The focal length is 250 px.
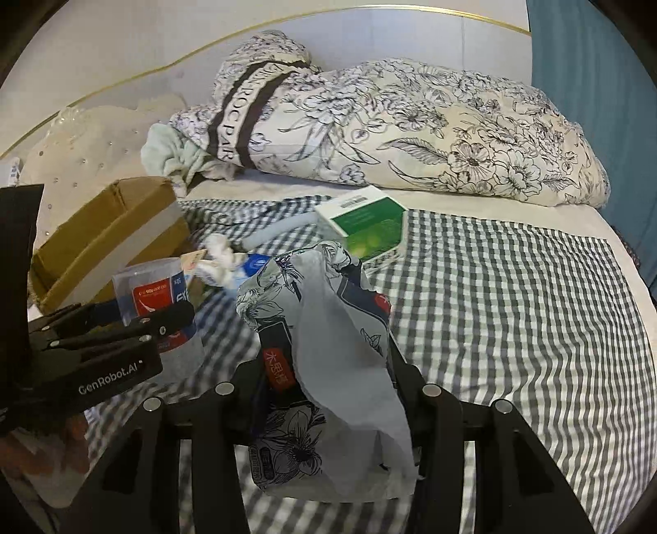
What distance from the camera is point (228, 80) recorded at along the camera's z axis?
0.491m

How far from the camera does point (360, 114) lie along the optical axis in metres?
0.419

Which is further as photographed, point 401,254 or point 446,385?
point 401,254

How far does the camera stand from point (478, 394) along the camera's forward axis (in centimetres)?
19.0

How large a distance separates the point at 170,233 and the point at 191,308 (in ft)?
0.805

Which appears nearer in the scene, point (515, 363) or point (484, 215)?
point (515, 363)

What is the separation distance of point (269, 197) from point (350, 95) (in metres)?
0.284

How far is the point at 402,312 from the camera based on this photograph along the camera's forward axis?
276 mm

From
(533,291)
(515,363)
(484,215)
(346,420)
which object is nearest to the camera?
(346,420)

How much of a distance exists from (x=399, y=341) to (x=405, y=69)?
685 millimetres

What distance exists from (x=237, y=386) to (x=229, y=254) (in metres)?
0.273

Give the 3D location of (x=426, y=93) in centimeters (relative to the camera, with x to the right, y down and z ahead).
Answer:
(24.4, -45.4, 47.8)

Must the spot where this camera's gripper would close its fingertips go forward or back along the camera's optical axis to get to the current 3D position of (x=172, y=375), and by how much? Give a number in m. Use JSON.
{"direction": "forward", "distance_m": 0.020}

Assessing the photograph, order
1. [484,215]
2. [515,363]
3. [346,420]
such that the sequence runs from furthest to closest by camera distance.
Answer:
[484,215], [515,363], [346,420]

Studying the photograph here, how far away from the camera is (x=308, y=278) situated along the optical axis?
0.316 ft

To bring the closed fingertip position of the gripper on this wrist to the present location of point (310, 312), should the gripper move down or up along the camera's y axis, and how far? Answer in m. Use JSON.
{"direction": "up", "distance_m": 0.024}

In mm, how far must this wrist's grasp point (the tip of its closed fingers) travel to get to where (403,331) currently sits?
152

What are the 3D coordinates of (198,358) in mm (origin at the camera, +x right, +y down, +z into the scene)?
(-100, 63, 168)

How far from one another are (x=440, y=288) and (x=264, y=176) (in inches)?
20.42

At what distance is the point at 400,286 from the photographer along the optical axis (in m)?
0.298

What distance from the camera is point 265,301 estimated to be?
0.333 ft

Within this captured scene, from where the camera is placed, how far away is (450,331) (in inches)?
9.69

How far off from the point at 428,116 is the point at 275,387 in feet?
1.715

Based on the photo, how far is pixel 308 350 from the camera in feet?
0.249

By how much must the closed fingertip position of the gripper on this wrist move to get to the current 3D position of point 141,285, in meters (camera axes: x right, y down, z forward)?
(-0.123, -0.030, 0.004)

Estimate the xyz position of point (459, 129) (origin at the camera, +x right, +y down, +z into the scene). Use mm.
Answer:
(259, -291, 393)

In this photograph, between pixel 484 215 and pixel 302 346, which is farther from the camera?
pixel 484 215
